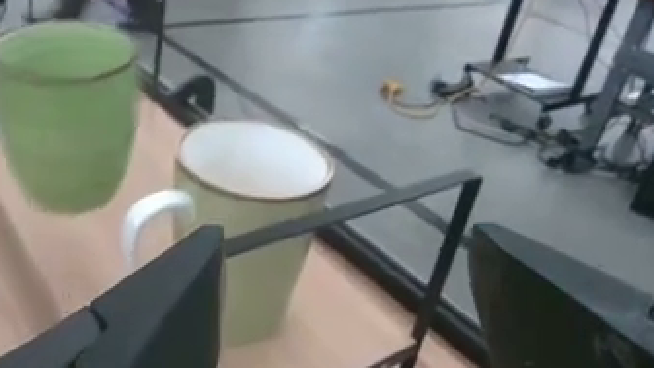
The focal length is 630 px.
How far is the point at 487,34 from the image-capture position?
15.319 ft

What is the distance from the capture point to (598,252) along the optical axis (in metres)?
2.38

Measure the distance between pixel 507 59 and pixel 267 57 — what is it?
1458 mm

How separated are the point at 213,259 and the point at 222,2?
4.33 metres

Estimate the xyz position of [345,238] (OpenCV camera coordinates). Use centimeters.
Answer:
(1.6, 4.9, 58.7)

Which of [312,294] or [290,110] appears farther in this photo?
[290,110]

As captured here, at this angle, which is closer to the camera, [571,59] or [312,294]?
[312,294]

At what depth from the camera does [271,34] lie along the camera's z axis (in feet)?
12.67

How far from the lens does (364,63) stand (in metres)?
3.72

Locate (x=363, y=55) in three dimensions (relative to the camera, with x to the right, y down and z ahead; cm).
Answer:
(21.4, -78.3, 381.0)

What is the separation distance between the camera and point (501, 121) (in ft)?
10.88

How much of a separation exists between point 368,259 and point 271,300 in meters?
0.19

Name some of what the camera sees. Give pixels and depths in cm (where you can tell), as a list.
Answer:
- white mug (244, 222)
- green mug (63, 110): 34.9 cm

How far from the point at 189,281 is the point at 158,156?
21.05 inches

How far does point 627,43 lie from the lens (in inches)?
111.47

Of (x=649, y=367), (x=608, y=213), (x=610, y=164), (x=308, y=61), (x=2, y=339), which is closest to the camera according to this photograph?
(x=649, y=367)

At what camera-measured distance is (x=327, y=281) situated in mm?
481

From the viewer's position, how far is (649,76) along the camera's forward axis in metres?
2.69
